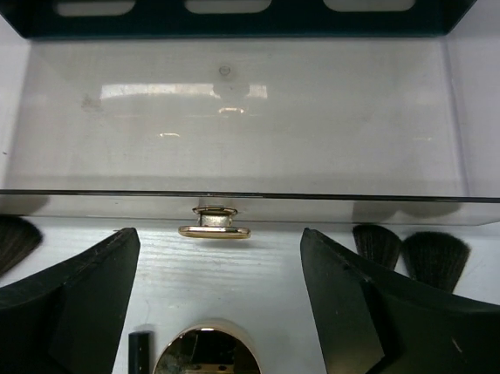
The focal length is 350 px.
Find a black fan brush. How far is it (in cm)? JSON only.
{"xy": [434, 255], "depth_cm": 21.0}
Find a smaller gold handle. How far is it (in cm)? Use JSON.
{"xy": [215, 218], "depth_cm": 18.6}
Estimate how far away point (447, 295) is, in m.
0.077
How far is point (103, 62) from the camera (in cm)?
26.8
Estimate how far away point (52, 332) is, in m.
0.077
